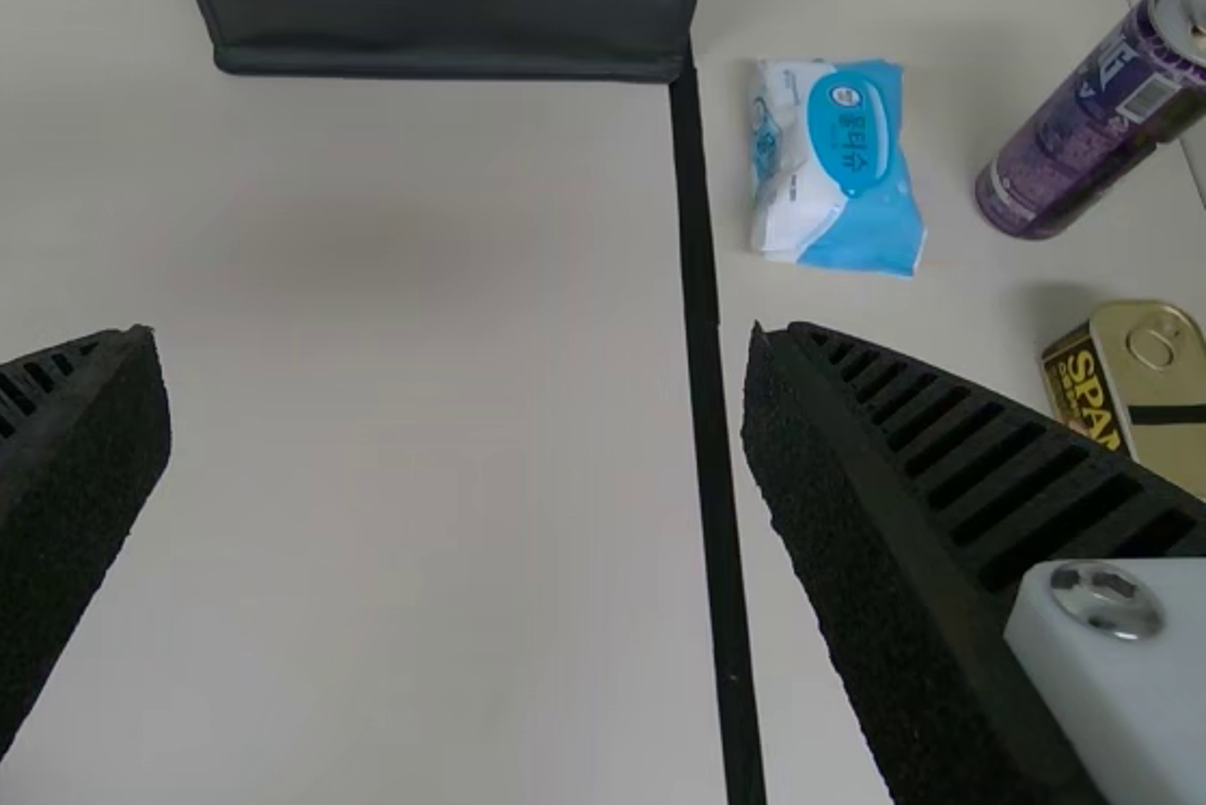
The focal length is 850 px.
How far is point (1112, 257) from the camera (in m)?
0.496
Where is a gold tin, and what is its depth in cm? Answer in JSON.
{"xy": [1146, 383], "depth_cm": 41.3}
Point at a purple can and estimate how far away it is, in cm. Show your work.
Position in the image: (1094, 126)
Edges: (1071, 75), (1153, 151)
Apparent size = sqrt((1153 - 1071)**2 + (151 - 75)**2) = 112 px
Physical size ~ 5.3 cm
Distance = focal length * physical size / apparent size = 850 * 5.3 / 112 = 40.2 cm
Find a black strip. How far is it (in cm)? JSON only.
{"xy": [710, 426], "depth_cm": 44.7}
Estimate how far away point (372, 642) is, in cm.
39.9
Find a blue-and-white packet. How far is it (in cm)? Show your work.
Position in the image: (842, 169)
Edges: (836, 63), (836, 268)
Apparent size = 268 - 63 = 205 px
Physical size ~ 11.8 cm
Distance = focal length * physical size / apparent size = 850 * 11.8 / 205 = 48.9 cm
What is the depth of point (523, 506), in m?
0.427
